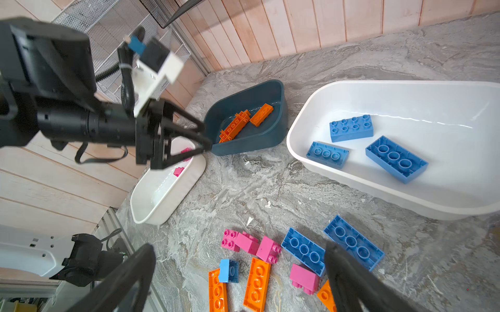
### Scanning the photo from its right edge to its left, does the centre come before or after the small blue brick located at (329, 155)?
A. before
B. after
B

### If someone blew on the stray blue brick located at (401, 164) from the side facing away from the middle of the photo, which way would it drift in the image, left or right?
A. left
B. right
A

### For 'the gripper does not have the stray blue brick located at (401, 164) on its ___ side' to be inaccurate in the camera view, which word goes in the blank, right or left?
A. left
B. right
B

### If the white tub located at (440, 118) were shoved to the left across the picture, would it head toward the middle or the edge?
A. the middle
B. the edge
A

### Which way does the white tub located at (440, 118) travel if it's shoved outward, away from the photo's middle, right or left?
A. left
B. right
B

